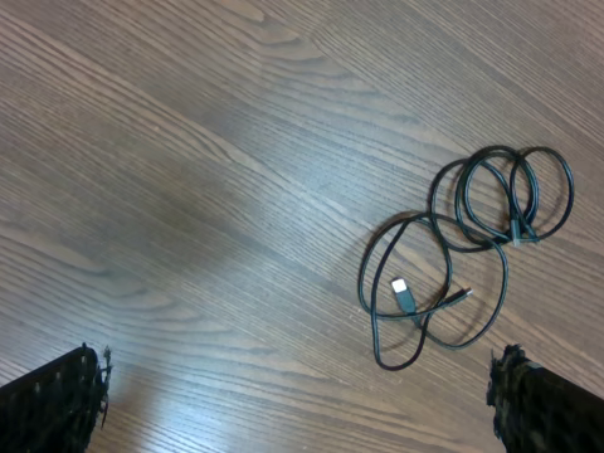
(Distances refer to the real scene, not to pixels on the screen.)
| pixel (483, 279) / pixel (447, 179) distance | 0.123 m |
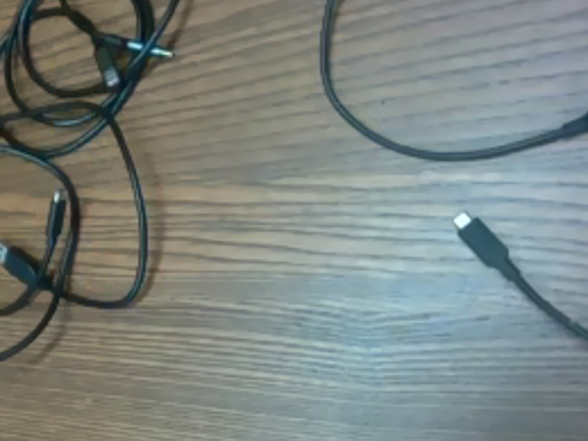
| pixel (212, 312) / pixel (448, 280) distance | 0.128 m |
